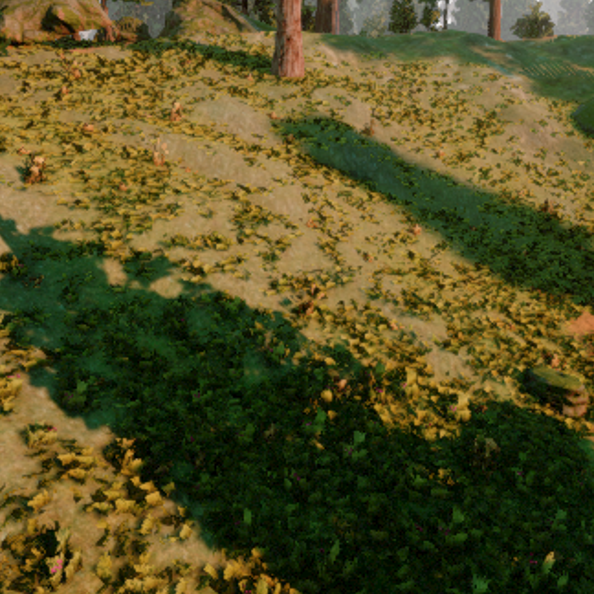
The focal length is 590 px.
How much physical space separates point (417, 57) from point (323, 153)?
17.7 metres

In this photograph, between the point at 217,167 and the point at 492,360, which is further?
the point at 217,167

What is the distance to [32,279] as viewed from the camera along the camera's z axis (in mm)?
13369

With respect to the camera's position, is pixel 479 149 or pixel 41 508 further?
pixel 479 149

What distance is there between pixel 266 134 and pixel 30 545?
1824 cm

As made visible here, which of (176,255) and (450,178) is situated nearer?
(176,255)

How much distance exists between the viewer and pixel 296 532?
10.0 meters

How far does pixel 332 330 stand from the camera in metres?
15.1

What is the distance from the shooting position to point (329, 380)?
44.6 ft

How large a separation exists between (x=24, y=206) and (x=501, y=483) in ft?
42.3

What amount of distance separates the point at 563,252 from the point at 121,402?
17.6 meters

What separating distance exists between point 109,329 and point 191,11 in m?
34.4

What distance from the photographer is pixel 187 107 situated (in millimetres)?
23559

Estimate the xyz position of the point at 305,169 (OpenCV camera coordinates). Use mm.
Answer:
(332, -4819, 21284)

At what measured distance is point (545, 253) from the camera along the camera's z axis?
21.9 metres

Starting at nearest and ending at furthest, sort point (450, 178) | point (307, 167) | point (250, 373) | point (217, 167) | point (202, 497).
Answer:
1. point (202, 497)
2. point (250, 373)
3. point (217, 167)
4. point (307, 167)
5. point (450, 178)

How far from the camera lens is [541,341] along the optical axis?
17.3m

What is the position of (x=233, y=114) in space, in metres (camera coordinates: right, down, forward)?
(-2.57, -7.58, 23.39)

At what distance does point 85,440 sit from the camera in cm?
1024

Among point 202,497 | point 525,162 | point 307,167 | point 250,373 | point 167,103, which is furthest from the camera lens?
point 525,162

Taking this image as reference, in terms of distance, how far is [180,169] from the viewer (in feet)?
61.8

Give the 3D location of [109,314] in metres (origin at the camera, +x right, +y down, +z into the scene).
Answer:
(-4.17, 0.28, 13.53)

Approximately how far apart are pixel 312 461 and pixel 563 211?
1898 centimetres
